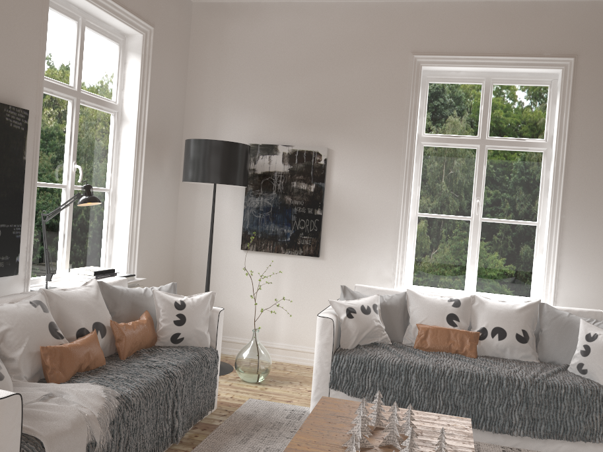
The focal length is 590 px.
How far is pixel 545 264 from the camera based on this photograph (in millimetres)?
4469

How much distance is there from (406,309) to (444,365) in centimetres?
64

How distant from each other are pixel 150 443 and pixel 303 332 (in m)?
2.23

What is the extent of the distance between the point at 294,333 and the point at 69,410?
2.78 m

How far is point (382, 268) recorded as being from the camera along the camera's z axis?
15.6 ft

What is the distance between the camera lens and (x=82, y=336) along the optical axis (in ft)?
9.70

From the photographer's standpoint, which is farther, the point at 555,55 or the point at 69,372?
the point at 555,55

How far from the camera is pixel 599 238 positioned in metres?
4.34

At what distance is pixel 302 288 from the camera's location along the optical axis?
16.1 ft

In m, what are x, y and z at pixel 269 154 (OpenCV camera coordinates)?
(-0.27, -0.60, 4.92)

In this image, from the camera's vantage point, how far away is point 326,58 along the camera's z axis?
4.83m

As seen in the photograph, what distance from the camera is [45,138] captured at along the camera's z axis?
3742 millimetres

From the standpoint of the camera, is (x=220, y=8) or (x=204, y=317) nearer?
(x=204, y=317)

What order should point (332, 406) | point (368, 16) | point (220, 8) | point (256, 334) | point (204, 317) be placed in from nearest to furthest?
1. point (332, 406)
2. point (204, 317)
3. point (256, 334)
4. point (368, 16)
5. point (220, 8)

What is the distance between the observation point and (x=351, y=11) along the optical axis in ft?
15.7

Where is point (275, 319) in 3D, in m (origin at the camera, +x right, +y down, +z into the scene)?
(-0.22, 0.79, 4.96)

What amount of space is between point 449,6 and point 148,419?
12.2 ft

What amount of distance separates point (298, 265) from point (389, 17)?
215 centimetres

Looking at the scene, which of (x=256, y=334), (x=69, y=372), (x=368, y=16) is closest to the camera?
(x=69, y=372)

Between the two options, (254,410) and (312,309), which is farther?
(312,309)

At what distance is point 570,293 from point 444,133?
159 centimetres

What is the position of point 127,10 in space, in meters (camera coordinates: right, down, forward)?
(-1.22, -1.51, 4.12)

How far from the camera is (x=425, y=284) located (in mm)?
4861
